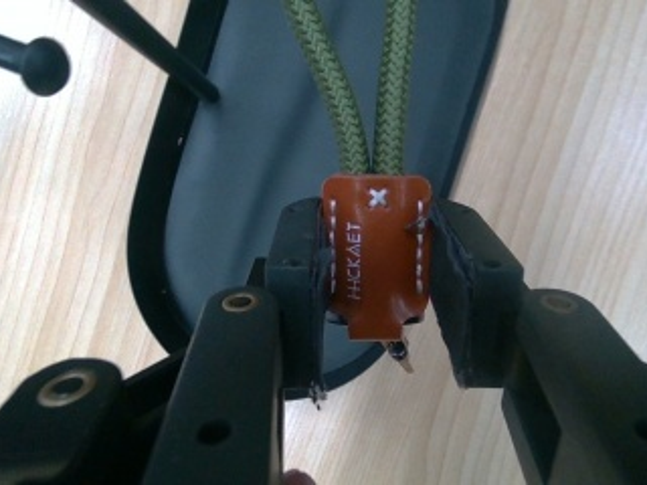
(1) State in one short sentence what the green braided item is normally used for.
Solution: A cord like this is normally used for hanging, tying or carrying things.
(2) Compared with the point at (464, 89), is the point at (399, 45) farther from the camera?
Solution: No
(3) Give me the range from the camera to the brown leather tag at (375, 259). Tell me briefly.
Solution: The depth of the brown leather tag at (375, 259) is 101 millimeters.
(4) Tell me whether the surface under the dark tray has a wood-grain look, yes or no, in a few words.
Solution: Yes, it has a wood-grain look.
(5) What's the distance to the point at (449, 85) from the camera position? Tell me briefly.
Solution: The distance between the lens and the point at (449, 85) is 237 millimeters.
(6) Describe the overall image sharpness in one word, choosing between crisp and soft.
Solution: Soft
